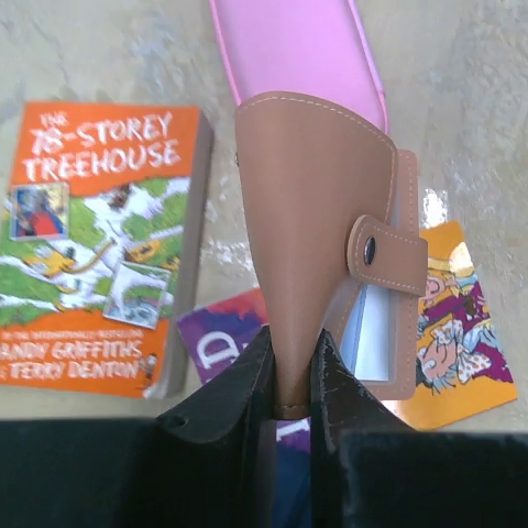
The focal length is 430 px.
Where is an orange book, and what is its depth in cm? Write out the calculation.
Location: (97, 257)
Edges: (77, 389), (108, 105)
Size in pixels = sqrt((108 - 77)^2 + (389 - 105)^2) = 286 px
Real size ≈ 19.4 cm
Depth = focal length * real size / size in pixels = 430 * 19.4 / 286 = 29.2 cm
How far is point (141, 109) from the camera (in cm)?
29.8
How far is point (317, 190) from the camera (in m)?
0.132
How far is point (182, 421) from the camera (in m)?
0.072
